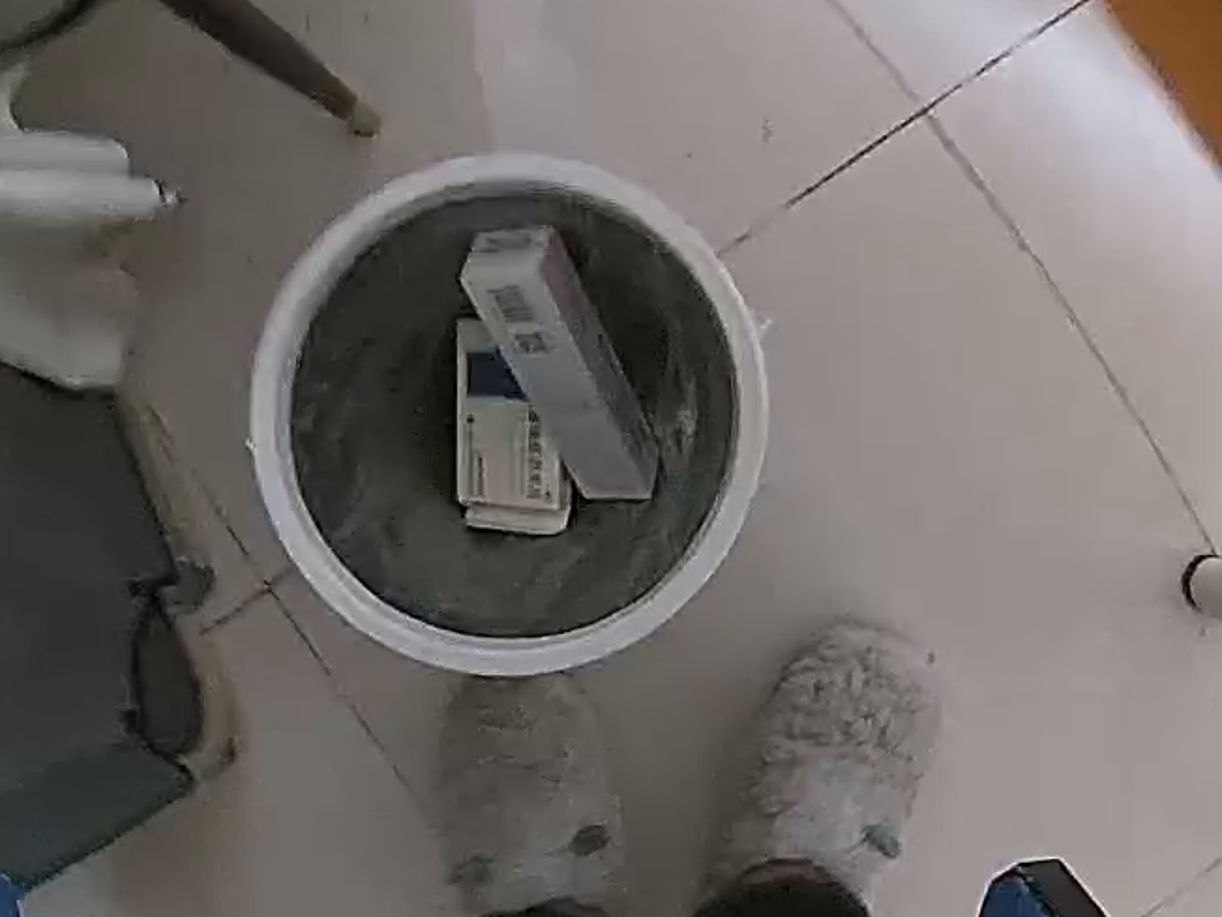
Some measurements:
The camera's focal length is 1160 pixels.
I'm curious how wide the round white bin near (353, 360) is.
249 millimeters
